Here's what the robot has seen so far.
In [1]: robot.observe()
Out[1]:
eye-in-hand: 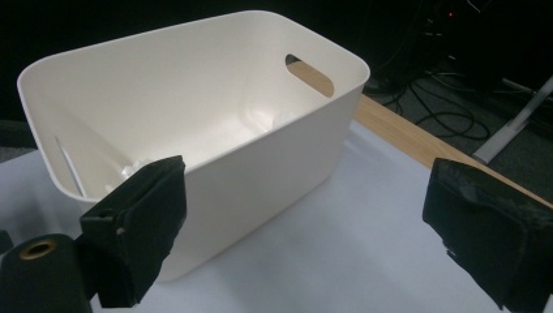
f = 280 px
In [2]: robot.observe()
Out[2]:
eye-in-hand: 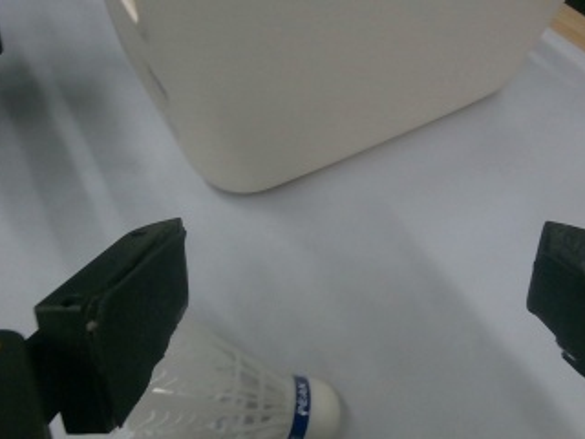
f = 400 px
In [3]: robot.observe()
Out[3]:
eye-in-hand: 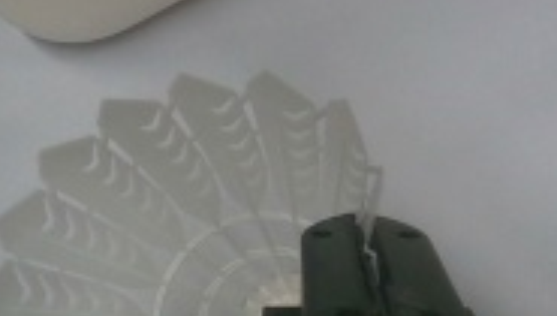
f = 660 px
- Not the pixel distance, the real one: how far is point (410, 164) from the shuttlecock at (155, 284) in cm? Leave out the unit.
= 8.2
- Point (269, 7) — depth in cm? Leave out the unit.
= 22.7
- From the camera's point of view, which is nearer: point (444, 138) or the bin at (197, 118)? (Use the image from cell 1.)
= bin at (197, 118)
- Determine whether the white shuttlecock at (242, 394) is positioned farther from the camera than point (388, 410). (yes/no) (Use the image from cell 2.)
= no
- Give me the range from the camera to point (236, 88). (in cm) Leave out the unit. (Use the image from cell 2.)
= 15.2
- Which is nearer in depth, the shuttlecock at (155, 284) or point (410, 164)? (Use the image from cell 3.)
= shuttlecock at (155, 284)
